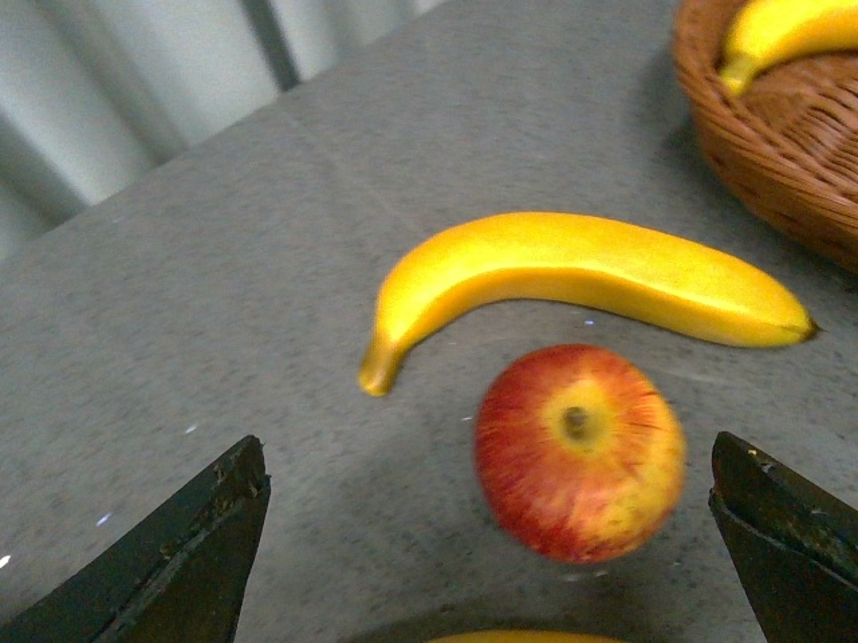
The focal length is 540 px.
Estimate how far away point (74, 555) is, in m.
0.231
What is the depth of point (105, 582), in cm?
6.7
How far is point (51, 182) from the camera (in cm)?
35.2
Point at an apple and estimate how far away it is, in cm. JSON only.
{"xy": [581, 449], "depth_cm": 16.2}
